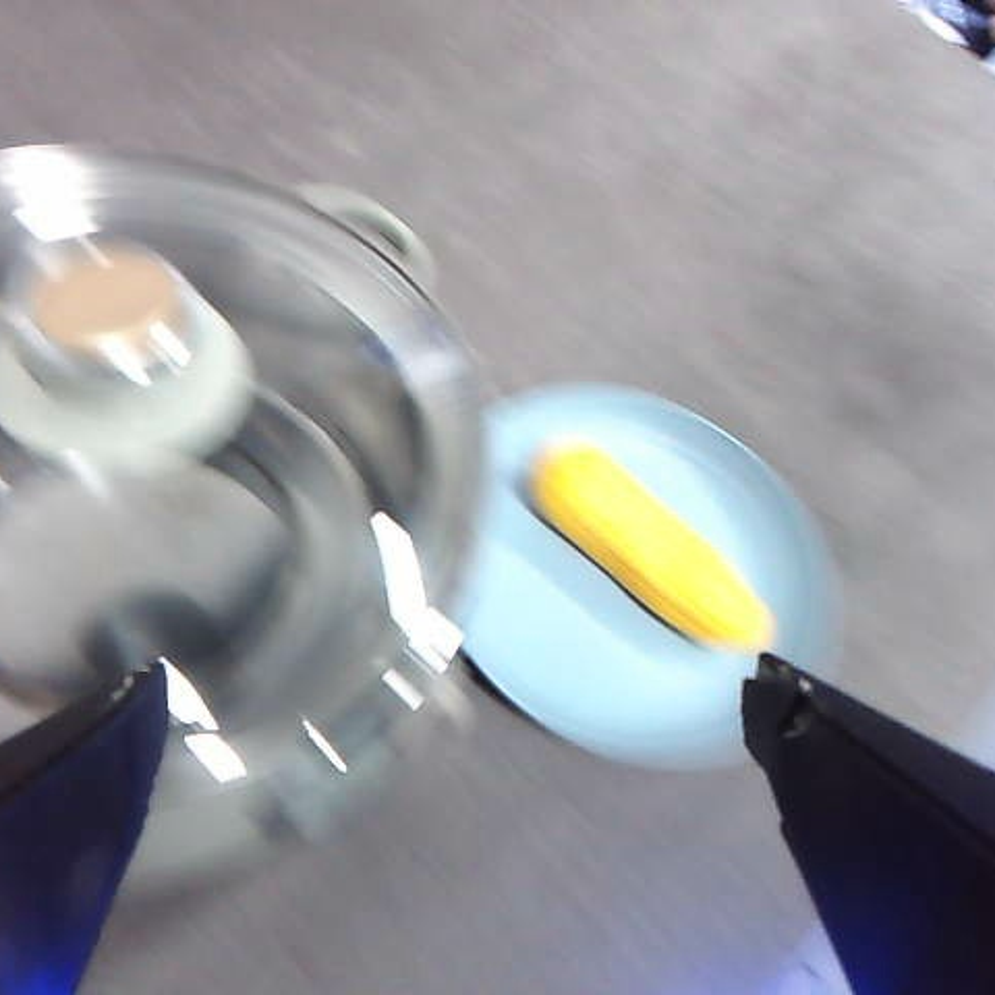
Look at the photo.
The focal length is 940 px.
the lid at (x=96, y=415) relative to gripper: left 103 mm, up 0 mm, forward 143 mm
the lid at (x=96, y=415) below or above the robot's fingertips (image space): above
